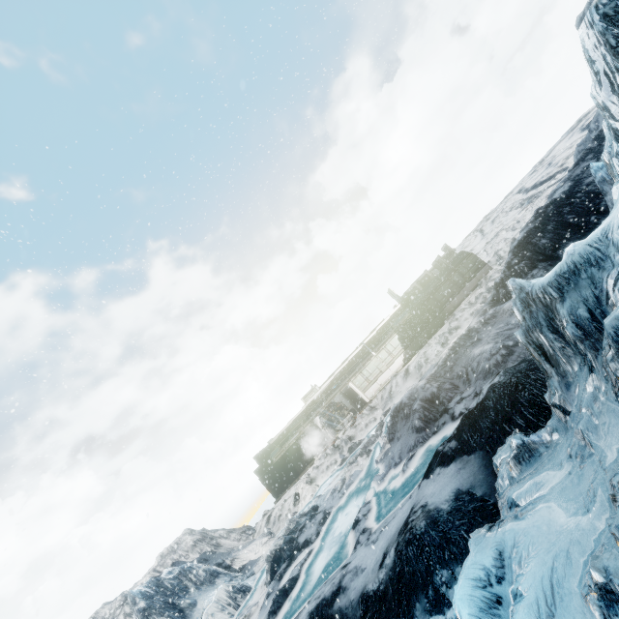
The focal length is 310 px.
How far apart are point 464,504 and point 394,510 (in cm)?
490

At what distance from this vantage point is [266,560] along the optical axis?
16.9 m

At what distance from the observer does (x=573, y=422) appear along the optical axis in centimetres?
489

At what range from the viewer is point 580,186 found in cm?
1939

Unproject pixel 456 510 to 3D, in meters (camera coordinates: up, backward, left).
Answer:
(-4.81, -7.42, -3.51)

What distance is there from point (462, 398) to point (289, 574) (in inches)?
479

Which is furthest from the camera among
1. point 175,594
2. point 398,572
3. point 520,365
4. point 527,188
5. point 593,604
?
point 527,188

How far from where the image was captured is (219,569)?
22766 mm

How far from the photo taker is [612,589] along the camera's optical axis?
3205 millimetres

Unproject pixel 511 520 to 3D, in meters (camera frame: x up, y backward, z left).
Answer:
(-3.69, -5.41, -3.53)

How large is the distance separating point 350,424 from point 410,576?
2363cm

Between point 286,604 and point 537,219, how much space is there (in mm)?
24916

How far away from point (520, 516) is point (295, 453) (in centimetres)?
2987

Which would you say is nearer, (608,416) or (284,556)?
(608,416)

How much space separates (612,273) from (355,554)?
11.3 meters

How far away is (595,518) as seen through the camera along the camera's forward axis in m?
3.83

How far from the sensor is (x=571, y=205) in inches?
736

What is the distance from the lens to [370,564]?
29.8ft

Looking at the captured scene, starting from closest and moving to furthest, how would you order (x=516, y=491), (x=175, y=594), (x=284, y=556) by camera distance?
(x=516, y=491), (x=284, y=556), (x=175, y=594)

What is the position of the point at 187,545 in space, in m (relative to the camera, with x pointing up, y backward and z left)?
(-20.68, -27.06, 10.70)

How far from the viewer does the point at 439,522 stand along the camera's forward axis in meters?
7.38

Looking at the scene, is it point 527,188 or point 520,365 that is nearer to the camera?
point 520,365
